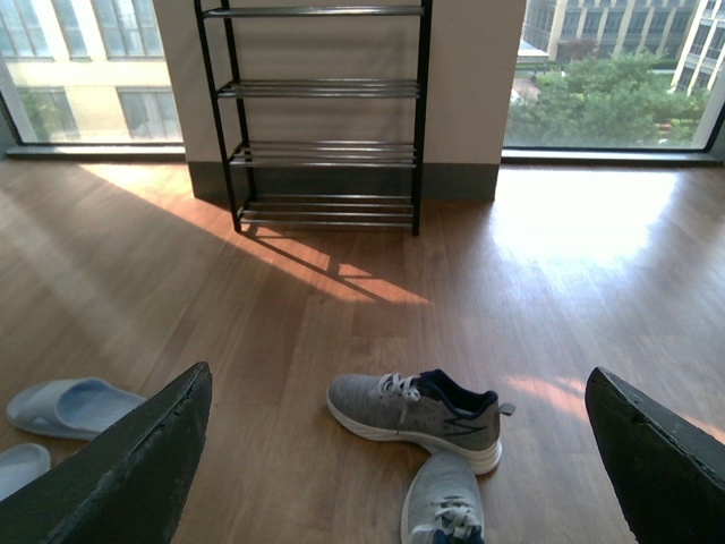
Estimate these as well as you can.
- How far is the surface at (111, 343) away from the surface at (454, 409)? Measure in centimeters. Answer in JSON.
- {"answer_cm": 64.4}
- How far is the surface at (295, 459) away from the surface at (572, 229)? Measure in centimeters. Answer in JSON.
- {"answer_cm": 93.7}
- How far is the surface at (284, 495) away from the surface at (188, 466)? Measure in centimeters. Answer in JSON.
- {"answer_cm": 57.7}
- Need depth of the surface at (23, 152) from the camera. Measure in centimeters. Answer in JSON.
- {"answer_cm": 171.0}
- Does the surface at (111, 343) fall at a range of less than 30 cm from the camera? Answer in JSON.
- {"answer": false}
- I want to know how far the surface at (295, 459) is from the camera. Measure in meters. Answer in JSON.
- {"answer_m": 0.646}
